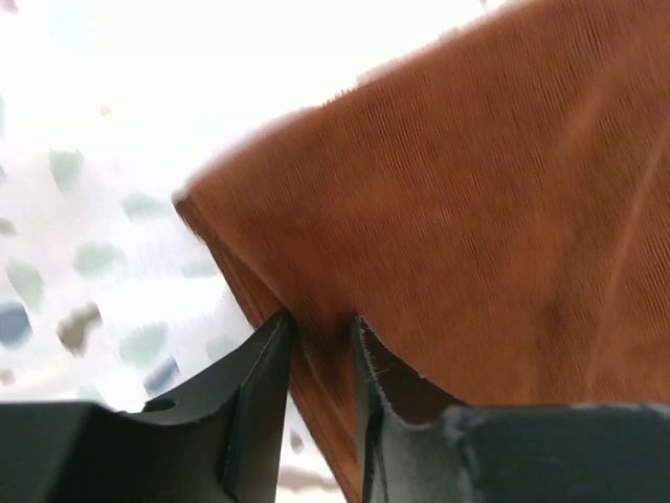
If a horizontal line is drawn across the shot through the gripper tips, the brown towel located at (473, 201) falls above it.
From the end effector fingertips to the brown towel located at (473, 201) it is 2.8 inches.
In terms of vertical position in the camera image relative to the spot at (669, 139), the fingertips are further down.
